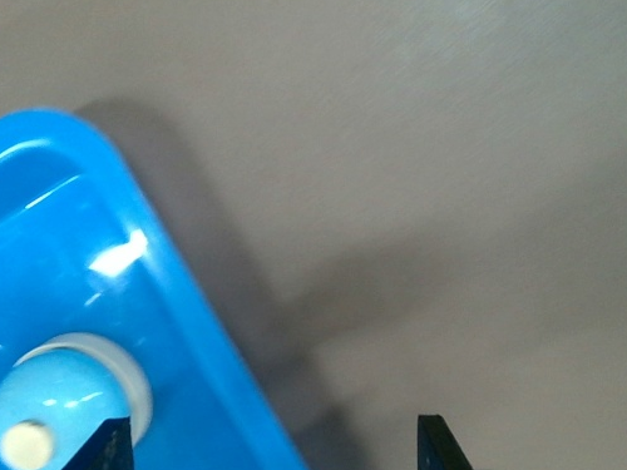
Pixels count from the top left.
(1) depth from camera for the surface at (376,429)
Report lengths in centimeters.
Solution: It's 21.8 centimeters away.
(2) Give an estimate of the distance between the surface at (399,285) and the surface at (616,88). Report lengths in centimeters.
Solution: Looks like 11.3 centimeters.
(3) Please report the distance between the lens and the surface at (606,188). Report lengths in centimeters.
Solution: 19.3 centimeters, roughly.
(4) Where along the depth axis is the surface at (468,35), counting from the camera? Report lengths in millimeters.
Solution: Looks like 190 millimeters.
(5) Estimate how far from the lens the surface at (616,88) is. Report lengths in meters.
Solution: 0.188 meters from the camera.
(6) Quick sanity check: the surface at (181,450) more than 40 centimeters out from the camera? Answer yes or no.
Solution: no
